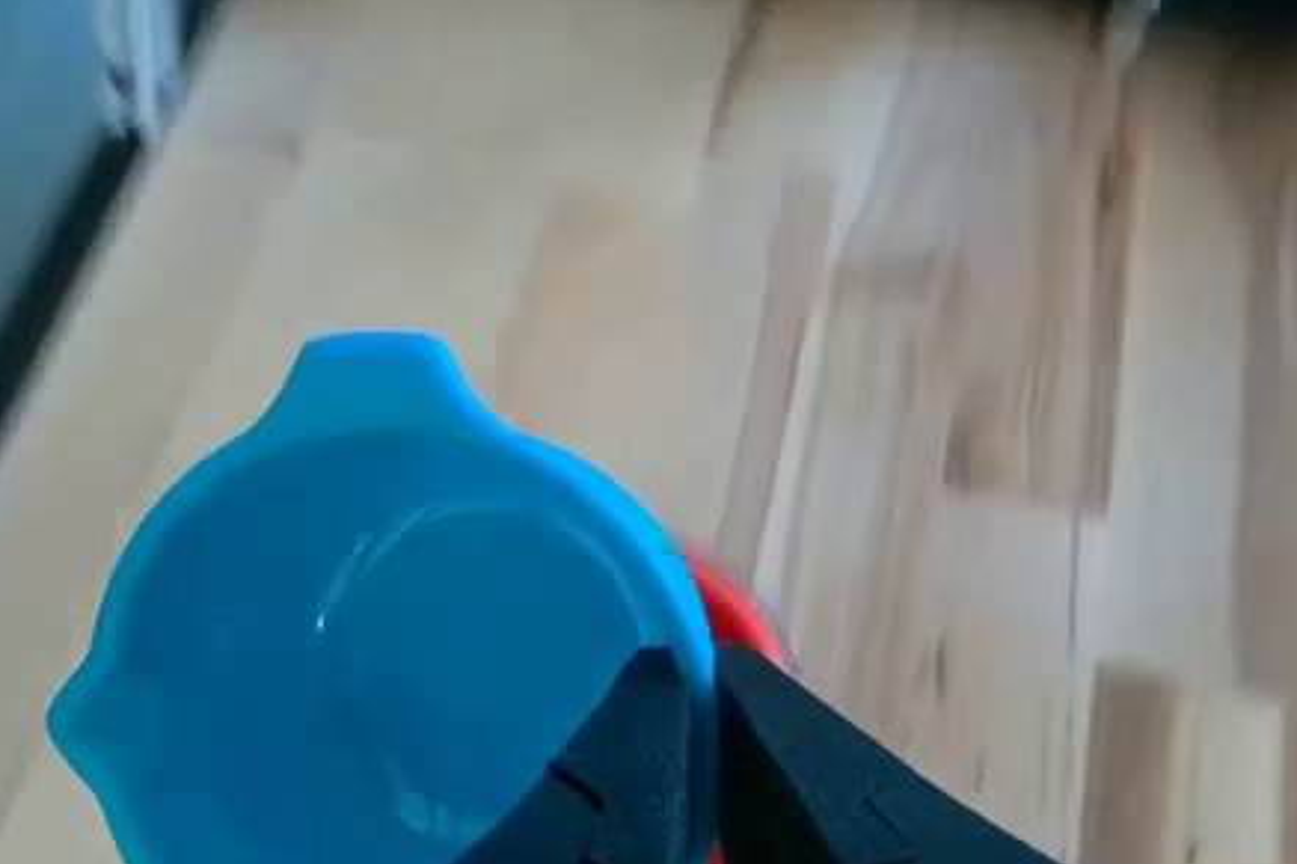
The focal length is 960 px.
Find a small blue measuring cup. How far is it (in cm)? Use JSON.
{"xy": [396, 583], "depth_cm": 12.6}
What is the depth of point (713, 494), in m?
0.27
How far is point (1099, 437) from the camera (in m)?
0.27
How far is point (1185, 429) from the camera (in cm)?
26.3
